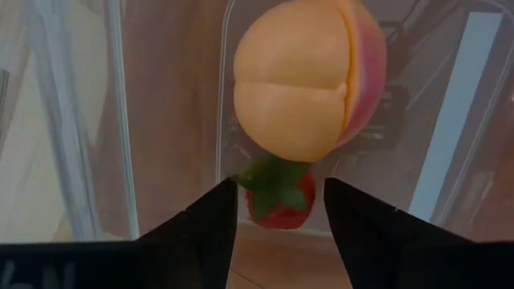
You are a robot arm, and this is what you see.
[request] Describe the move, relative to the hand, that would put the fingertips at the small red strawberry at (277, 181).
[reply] left: 0.2 centimetres, then up: 0.5 centimetres, then back: 0.0 centimetres
